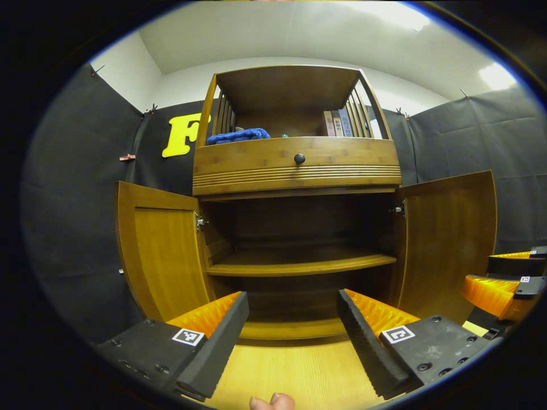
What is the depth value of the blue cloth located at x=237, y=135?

Approximately 515 mm.

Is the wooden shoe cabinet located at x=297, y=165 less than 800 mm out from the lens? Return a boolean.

True

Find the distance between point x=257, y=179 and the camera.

Approximately 444 mm.

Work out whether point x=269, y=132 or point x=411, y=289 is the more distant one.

Point x=269, y=132.

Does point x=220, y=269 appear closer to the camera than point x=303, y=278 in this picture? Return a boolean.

True

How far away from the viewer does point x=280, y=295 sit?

Approximately 772 mm.

